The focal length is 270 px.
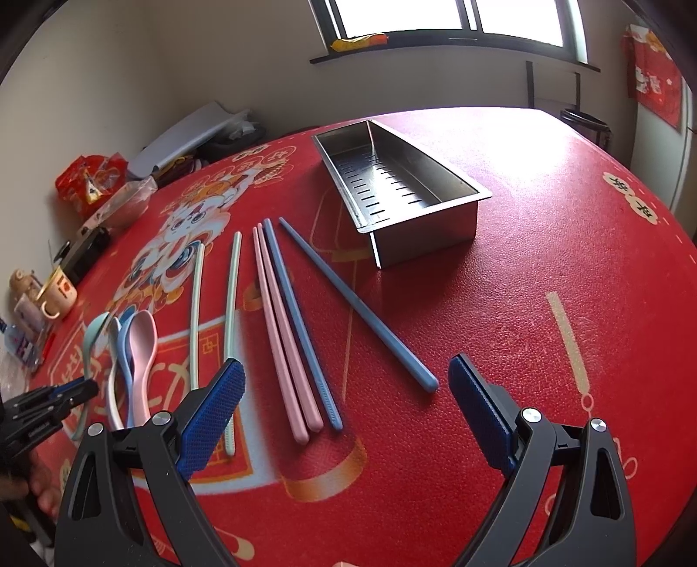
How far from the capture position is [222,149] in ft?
3.09

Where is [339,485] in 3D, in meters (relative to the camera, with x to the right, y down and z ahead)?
(-0.002, 0.094, 0.105)

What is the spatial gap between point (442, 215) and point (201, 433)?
175mm

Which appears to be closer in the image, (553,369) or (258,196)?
(553,369)

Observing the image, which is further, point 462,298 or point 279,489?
point 462,298

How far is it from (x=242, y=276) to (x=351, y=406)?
0.15 m

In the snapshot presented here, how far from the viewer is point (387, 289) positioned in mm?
179

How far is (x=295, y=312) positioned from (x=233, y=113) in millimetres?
1392

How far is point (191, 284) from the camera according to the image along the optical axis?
24.8 centimetres

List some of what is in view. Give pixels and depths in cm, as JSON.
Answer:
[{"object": "steel tray", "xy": [418, 236], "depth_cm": 17.5}]

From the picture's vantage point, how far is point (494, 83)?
0.84m

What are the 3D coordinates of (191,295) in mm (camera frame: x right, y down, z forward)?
(-151, 5, 237)

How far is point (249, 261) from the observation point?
0.24 metres

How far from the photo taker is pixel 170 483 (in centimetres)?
4.2

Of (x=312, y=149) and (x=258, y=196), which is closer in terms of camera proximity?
(x=258, y=196)

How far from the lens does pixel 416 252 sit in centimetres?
18.6

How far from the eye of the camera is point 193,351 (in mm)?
179

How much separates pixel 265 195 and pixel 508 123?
44.5 centimetres
